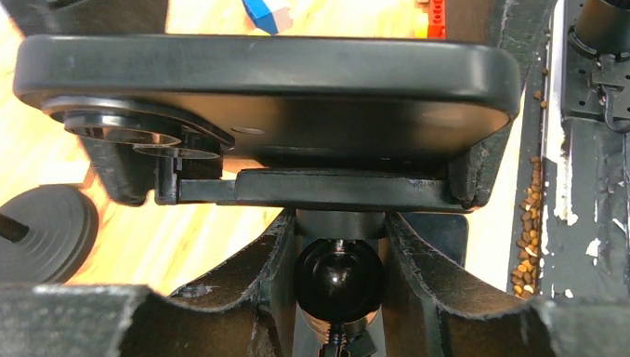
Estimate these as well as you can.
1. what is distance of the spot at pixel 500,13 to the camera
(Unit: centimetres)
Its depth is about 7cm.
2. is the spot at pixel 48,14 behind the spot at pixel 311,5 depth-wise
No.
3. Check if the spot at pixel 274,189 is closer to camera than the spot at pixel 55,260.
Yes.
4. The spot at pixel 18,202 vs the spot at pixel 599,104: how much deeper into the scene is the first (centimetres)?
Roughly 5cm.
